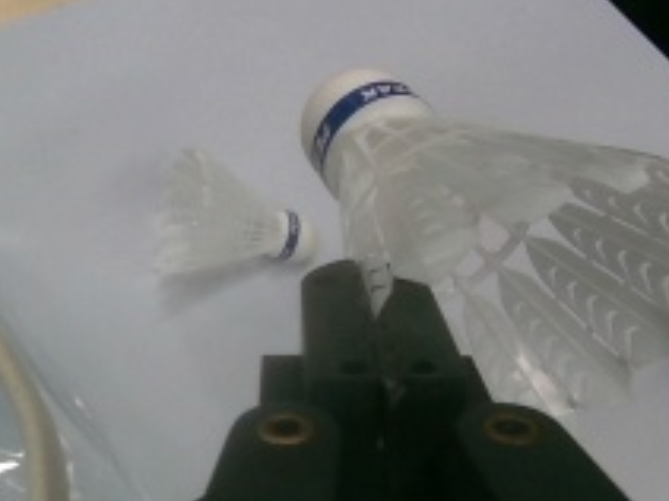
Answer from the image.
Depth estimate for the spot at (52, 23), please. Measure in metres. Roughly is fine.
about 0.39 m

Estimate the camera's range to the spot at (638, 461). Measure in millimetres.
about 387 mm

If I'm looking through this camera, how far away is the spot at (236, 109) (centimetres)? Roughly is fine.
about 40 cm

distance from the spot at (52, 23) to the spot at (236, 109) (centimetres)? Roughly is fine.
about 11 cm

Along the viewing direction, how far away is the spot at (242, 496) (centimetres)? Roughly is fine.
about 6 cm

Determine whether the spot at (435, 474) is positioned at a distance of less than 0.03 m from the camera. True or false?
false

